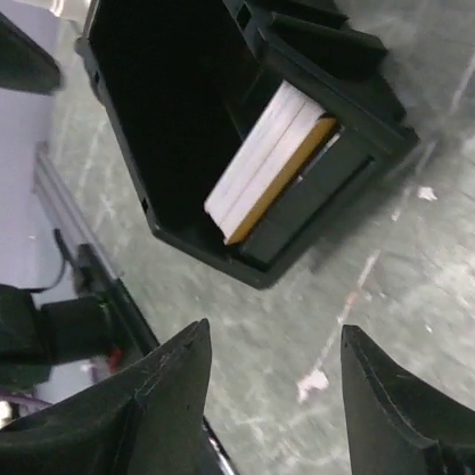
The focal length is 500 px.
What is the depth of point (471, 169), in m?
0.201
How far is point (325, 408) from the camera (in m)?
0.285
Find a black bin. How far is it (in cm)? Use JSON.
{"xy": [168, 50], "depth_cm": 31.0}
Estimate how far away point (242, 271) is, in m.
0.256
